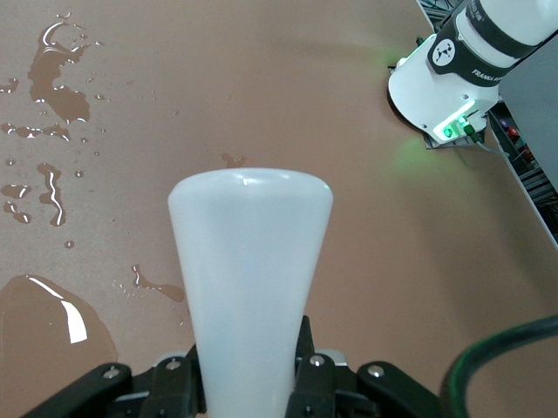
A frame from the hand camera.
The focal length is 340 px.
**What's the 3D distance point (481, 128) to point (147, 389)? Round it.**
About 28 inches

**What's the 3D distance the bottle at (250, 288) to point (80, 342)? Round it.**
About 10 inches

**What's the 3D distance point (200, 358) to point (336, 40)? Round it.**
About 25 inches

